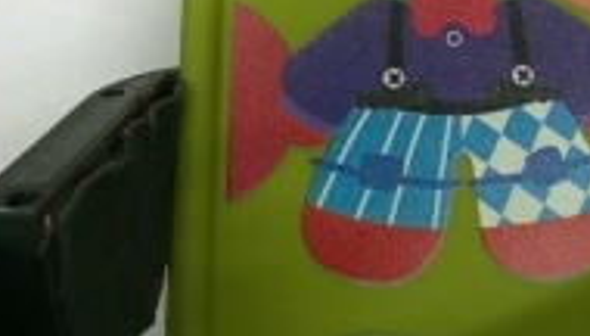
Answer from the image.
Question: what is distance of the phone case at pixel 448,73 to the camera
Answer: 8.3 centimetres

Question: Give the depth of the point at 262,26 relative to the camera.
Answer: 8.7 centimetres

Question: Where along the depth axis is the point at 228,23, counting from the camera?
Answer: 8.7 centimetres

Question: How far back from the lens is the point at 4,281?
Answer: 6.7 centimetres

